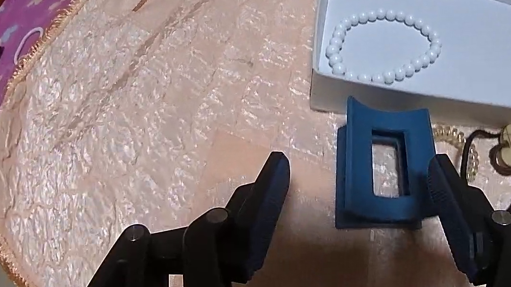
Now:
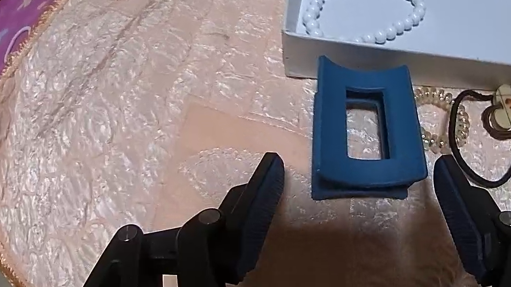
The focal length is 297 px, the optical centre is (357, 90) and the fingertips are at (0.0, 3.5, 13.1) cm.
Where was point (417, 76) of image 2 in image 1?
[434, 116]
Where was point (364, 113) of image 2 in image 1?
[383, 149]
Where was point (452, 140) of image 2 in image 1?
[463, 177]
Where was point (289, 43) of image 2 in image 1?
[318, 81]
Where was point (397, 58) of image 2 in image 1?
[418, 101]
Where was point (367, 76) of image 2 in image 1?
[391, 117]
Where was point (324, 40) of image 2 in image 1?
[351, 80]
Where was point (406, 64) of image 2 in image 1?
[427, 107]
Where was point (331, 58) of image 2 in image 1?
[359, 99]
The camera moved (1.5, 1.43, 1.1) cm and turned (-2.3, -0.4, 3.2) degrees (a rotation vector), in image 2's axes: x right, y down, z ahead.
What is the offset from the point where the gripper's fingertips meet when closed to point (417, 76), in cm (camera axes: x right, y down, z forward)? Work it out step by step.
In image 1: (434, 116)
Lens distortion: small
Without the rotation = (434, 116) rotated by (2.3, 0.4, -3.2) degrees = (437, 100)
Parallax in y = 100 − 76 = 24 px
Pixels from centre = 100 − 90 = 10 px
Depth = (focal length × move down − pixels from centre × move ahead) / parallax = (297 × 1.43 − 10 × 1.1) / 24 = (424.71 − 11) / 24 = 413.71 / 24 = 17.2 cm
Right of the camera = (x − centre x) × depth / focal length = (417 − 357) × 17.2 / 297 = 3.5 cm
Down from the camera = (y − centre y) × depth / focal length = (76 − 90) × 17.2 / 297 = -0.8 cm
From the fingertips = (right, down, depth) − fingertips = (3.5, -0.8, 17.2) − (0.0, 3.5, 13.1) = (3.5, -4.3, 4.1) cm
Would the fingertips close on that exact spot? no
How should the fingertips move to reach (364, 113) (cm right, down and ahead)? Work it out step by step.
In image 1: (383, 149)
Lens distortion: small
Without the rotation = (383, 149) rotated by (2.3, 0.4, -3.2) degrees = (388, 135)
Parallax in x = 388 − 364 = 24 px
Pixels from centre = 388 − 357 = 31 px
Depth = (focal length × move right − pixels from centre × move ahead) / parallax = (297 × 1.5 − 31 × 1.1) / 24 = (445.5 − 34.1) / 24 = 411.4 / 24 = 17.1 cm
Right of the camera = (x − centre x) × depth / focal length = (364 − 357) × 17.1 / 297 = 0.4 cm
Down from the camera = (y − centre y) × depth / focal length = (113 − 90) × 17.1 / 297 = 1.3 cm
From the fingertips = (right, down, depth) − fingertips = (0.4, 1.3, 17.1) − (0.0, 3.5, 13.1) = (0.4, -2.2, 4.0) cm
Would the fingertips close on that exact spot? no
